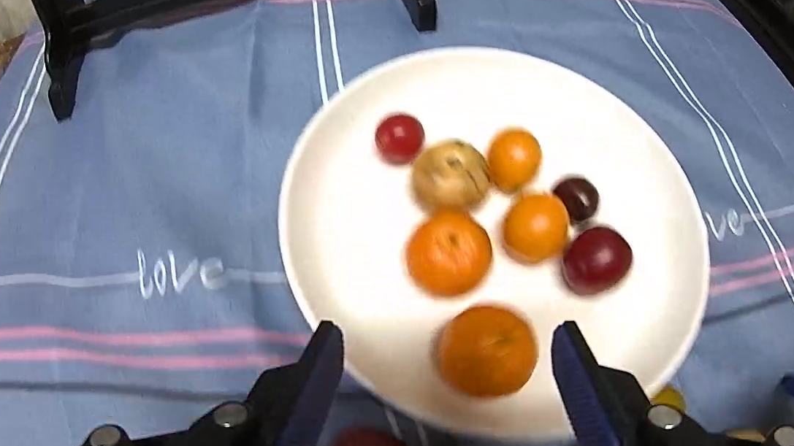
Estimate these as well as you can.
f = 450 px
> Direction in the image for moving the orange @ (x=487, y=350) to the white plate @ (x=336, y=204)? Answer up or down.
Up.
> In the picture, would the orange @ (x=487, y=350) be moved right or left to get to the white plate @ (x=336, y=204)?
Left.
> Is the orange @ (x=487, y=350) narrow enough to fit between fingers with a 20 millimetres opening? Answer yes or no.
No.
